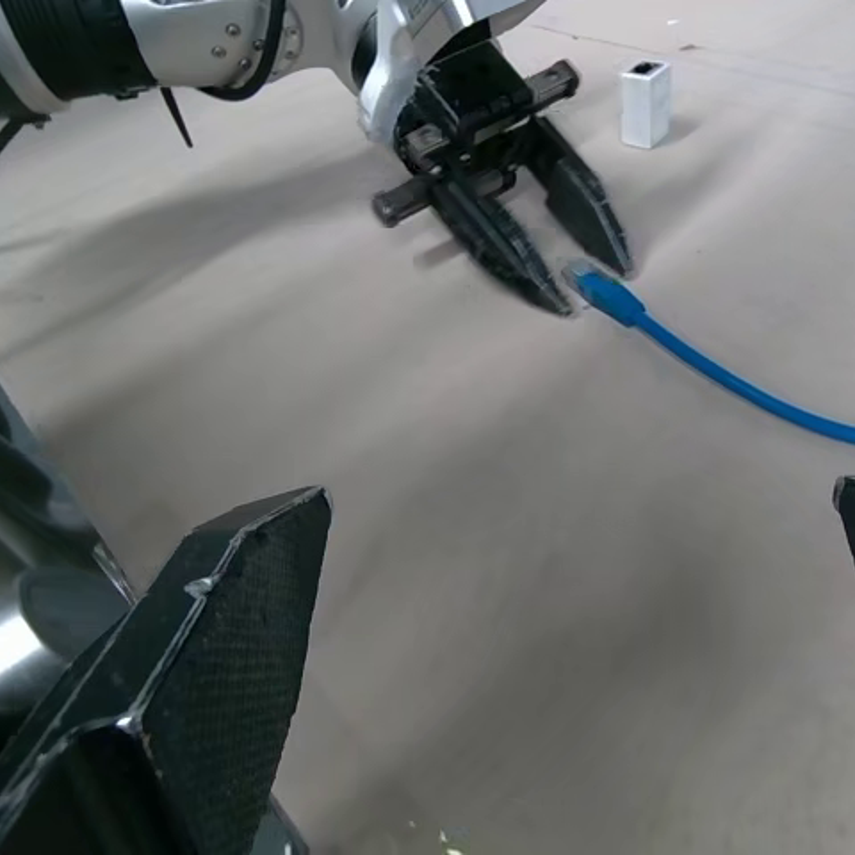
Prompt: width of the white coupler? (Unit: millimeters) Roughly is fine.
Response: ~23 mm

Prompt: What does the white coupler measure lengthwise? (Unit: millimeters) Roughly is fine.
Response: ~42 mm

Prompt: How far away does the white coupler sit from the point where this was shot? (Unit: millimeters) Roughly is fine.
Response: ~320 mm

